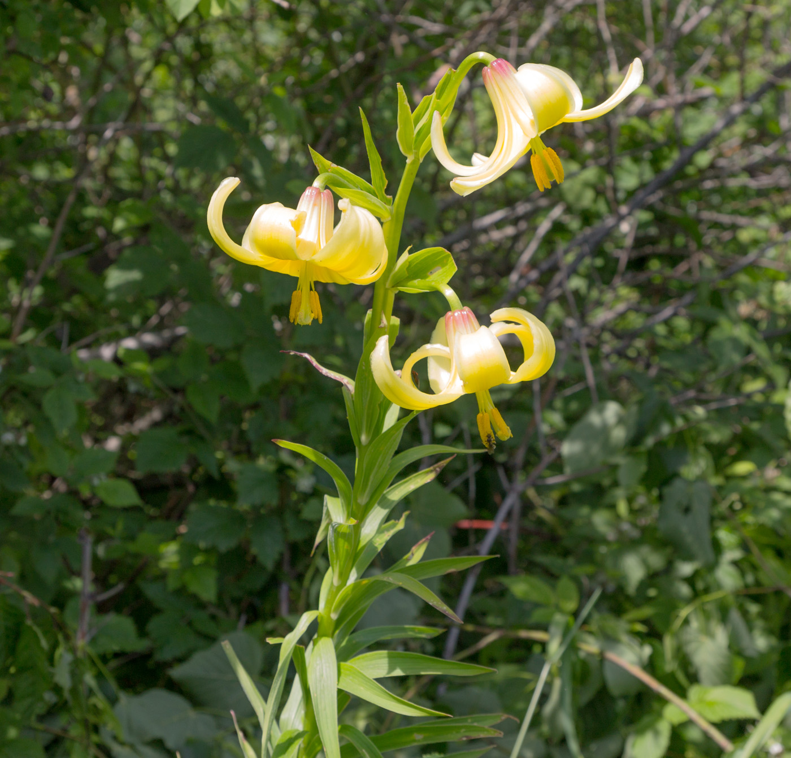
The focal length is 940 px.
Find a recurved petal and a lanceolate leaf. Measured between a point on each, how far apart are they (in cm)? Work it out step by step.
Recurved petal: at (505, 140), depth: about 36.9 cm
Lanceolate leaf: at (412, 665), depth: about 39.5 cm
Gap across the image: about 21.6 cm
Depth gap = 39.5 - 36.9 = 2.6 cm
Distance = sqrt(gap across the image^2 + depth gap^2) = sqrt(21.6^2 + 2.6^2) = 21.8 cm
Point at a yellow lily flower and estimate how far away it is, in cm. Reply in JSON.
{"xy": [526, 121], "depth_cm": 36.3}
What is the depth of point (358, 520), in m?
0.387
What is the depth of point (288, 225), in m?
0.344
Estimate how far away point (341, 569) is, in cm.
39.4
